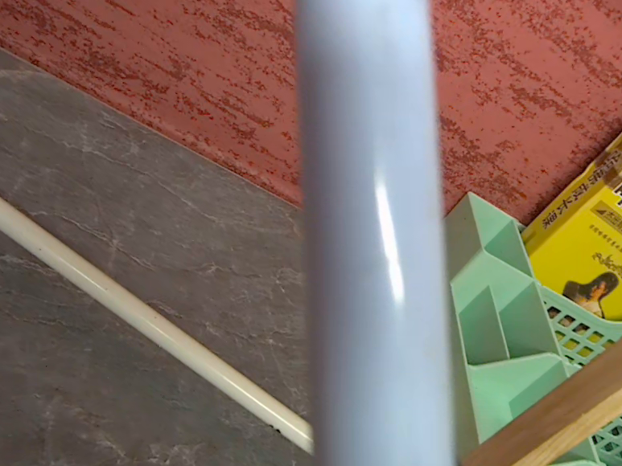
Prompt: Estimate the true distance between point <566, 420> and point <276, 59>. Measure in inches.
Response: 13.1 in.

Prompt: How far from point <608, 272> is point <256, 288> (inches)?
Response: 13.3 in.

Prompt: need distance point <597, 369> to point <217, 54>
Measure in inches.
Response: 14.1 in.

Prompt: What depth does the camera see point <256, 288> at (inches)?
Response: 16.9 in.

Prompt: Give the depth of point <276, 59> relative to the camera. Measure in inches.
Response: 18.0 in.

